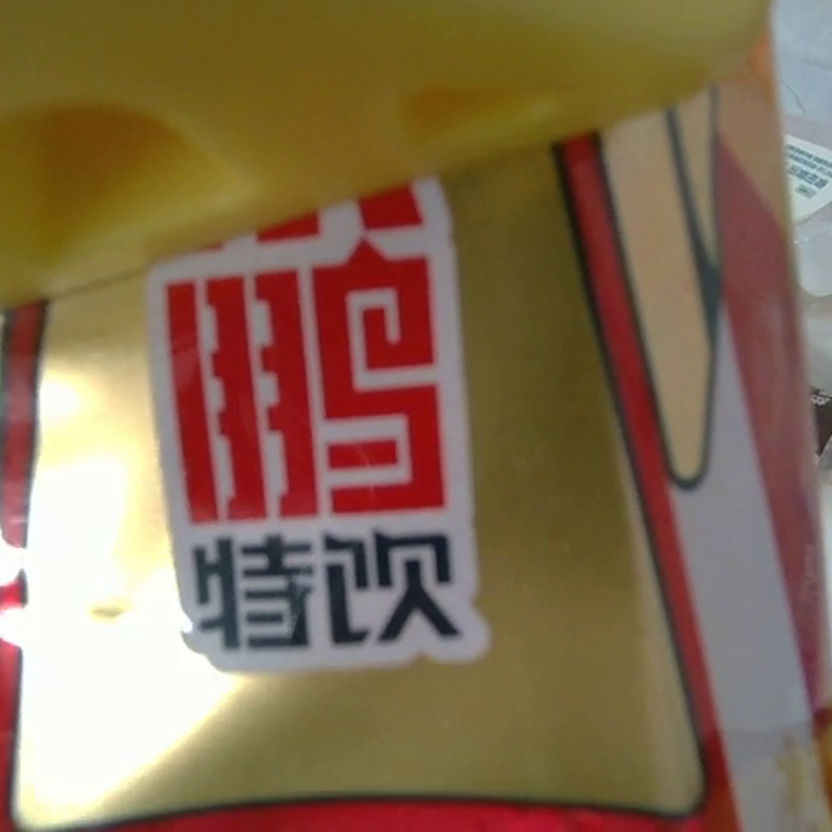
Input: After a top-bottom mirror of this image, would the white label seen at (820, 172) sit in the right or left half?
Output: right
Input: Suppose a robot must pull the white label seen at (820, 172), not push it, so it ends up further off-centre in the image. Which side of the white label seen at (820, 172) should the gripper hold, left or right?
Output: right
